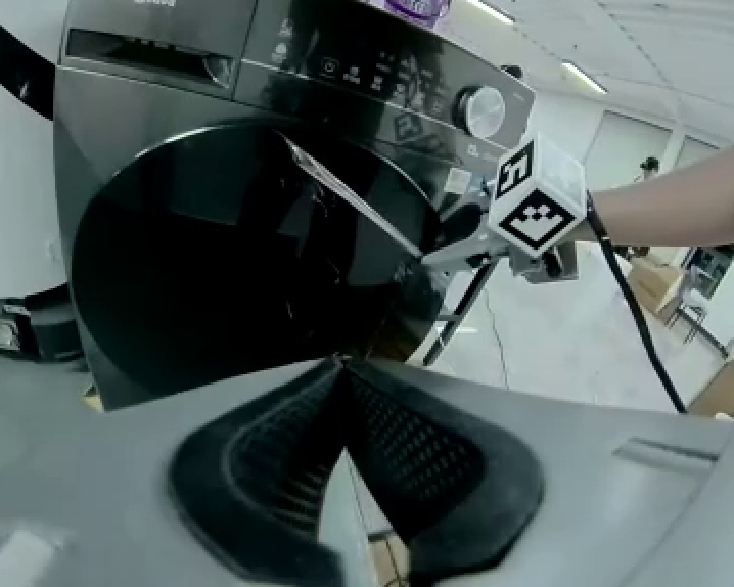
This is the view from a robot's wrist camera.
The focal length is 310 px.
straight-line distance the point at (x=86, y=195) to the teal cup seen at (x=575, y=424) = no teal cup visible
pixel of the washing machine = (x=260, y=203)
